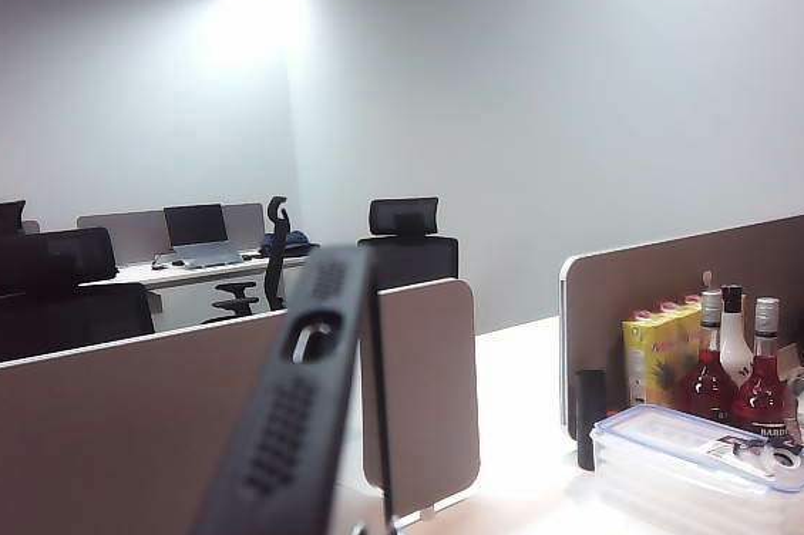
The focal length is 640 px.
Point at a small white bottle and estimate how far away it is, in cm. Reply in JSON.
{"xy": [734, 349], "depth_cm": 106.6}
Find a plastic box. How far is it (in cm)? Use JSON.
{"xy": [668, 465], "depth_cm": 85.4}
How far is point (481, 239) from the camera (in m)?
3.41
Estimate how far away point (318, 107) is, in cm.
461.7
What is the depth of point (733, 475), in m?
0.79
